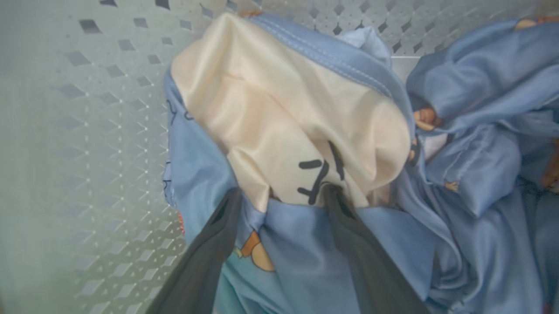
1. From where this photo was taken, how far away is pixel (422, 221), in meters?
Roughly 0.117m.
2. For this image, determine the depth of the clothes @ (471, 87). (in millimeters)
It's about 100mm away.
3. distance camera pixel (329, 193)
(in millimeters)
100mm.
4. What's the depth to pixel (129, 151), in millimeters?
134mm.
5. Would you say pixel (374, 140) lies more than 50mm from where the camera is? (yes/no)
Yes.
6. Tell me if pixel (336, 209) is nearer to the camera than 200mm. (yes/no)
Yes.
